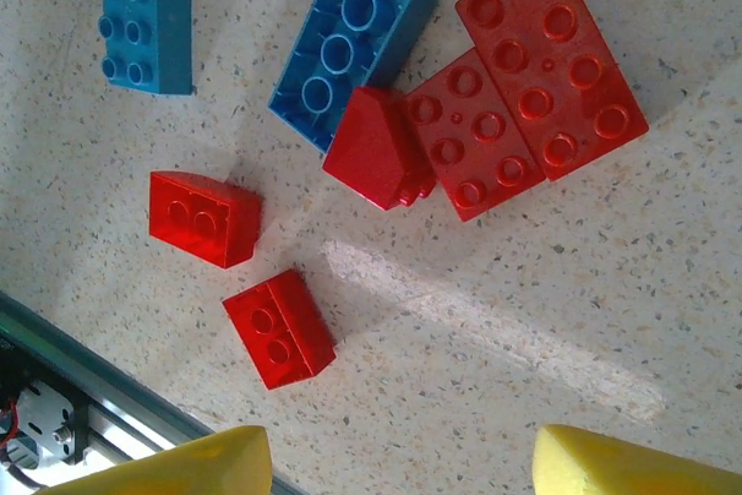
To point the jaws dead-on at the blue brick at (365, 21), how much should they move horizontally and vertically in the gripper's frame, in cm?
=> 1.1 centimetres to the left; 7.7 centimetres up
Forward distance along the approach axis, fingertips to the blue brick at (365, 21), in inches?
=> 4.5 inches
